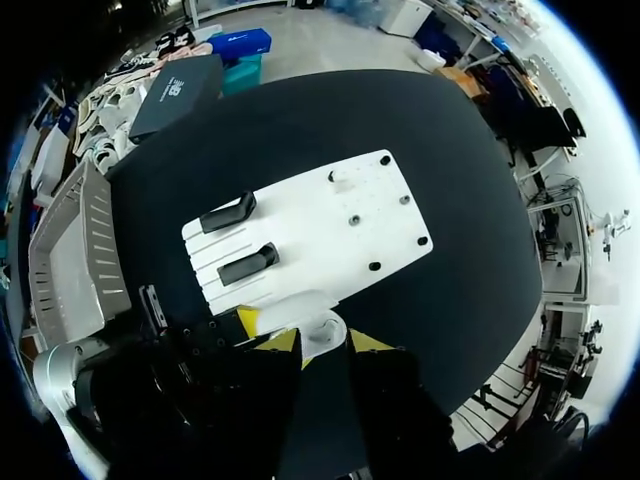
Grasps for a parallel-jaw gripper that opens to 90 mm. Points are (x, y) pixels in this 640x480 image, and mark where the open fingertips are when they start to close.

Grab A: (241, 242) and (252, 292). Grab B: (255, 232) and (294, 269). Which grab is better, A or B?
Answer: B

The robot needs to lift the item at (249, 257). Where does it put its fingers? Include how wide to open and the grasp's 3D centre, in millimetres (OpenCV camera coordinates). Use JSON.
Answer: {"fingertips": [[219, 281], [283, 245]], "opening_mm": 84, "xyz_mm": [-81, 14, 220]}

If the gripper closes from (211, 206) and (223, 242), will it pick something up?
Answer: Yes

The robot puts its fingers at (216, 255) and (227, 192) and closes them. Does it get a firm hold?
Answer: Yes

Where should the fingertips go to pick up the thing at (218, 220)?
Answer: [[226, 201], [238, 234]]

